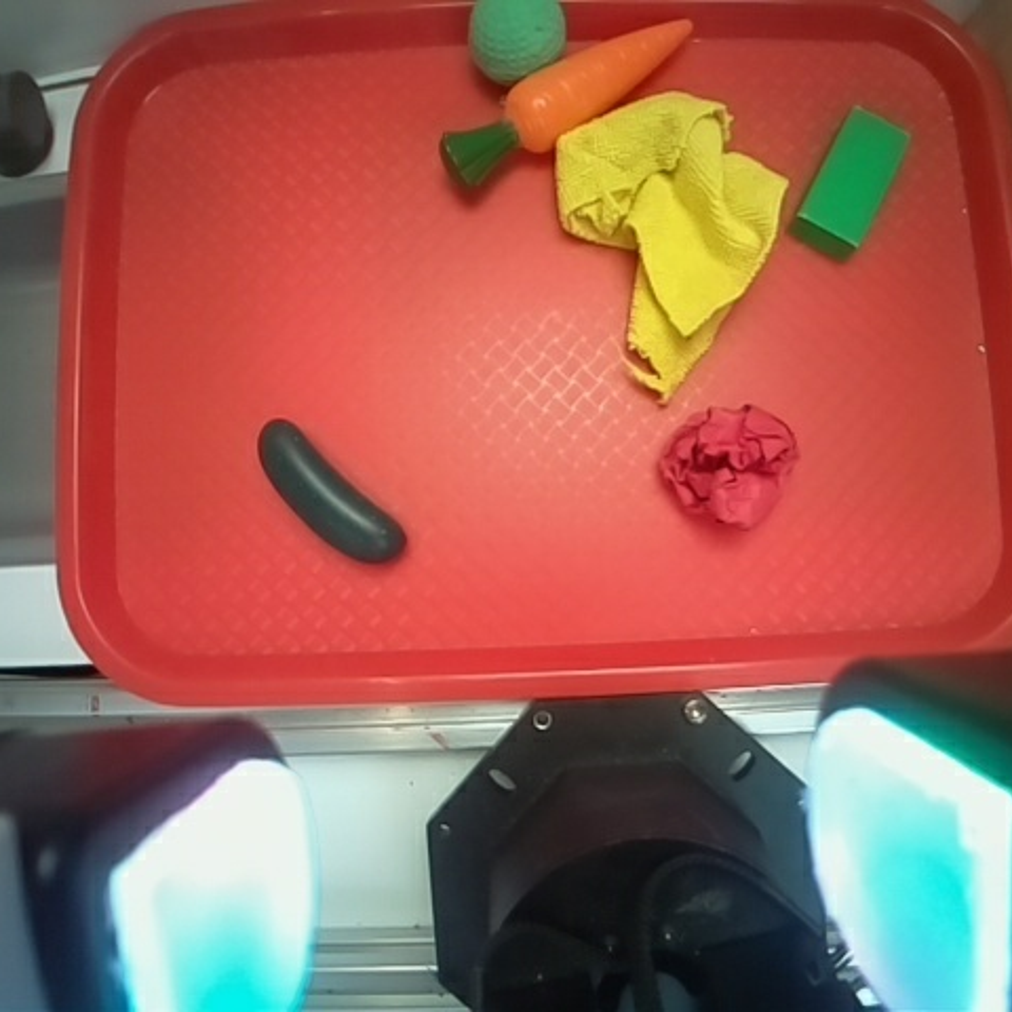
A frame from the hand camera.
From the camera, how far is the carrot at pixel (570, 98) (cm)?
27.2 centimeters
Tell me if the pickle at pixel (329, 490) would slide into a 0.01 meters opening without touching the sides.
no
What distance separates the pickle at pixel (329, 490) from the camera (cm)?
26.2 centimeters
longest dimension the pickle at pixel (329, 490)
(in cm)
6.8 centimeters
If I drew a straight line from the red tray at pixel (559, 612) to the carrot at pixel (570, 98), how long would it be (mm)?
207 millimeters
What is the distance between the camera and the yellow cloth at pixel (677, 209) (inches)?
10.8 inches
